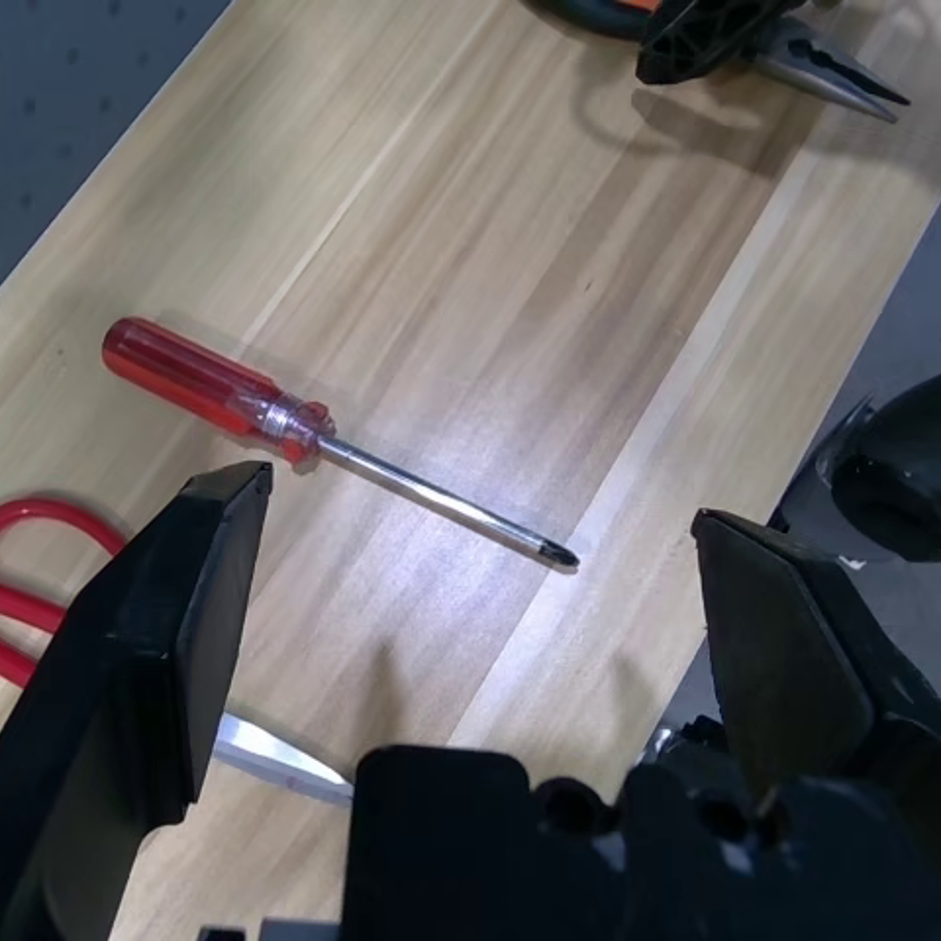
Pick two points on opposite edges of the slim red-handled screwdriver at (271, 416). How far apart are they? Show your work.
Actual size ≈ 18.1 cm
Edges: (108, 334), (571, 566)
Size in pixels = √((571 - 108)² + (566 - 334)²) = 518 px
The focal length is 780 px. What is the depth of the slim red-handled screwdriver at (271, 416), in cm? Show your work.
Distance = focal length × actual size / size in pixels = 780 × 18.1 / 518 = 27.3 cm
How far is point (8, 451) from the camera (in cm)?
29.5
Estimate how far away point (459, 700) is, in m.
0.242
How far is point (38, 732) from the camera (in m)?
0.070
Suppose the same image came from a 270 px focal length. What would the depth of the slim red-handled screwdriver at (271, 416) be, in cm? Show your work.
Distance = focal length × actual size / size in pixels = 270 × 18.1 / 518 = 9.4 cm
